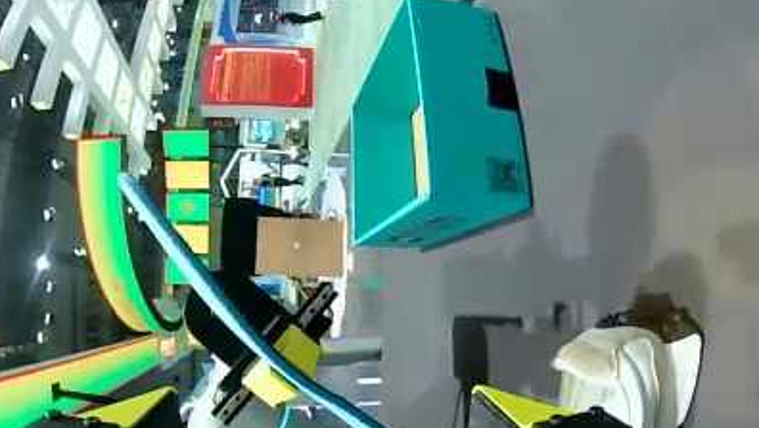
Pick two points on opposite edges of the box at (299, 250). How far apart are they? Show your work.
Physical size: about 74.8 cm
Endpoints: (298, 277), (302, 220)
Apparent size = sqrt((302 - 298)^2 + (277 - 220)^2) = 57 px
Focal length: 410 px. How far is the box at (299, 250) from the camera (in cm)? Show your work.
Depth = focal length * physical size / apparent size = 410 * 74.8 / 57 = 538.0 cm
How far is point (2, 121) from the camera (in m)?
4.653
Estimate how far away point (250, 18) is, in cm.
712.5
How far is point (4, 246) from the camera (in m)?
4.981
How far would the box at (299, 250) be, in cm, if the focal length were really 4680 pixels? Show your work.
Depth = focal length * physical size / apparent size = 4680 * 74.8 / 57 = 6141.5 cm
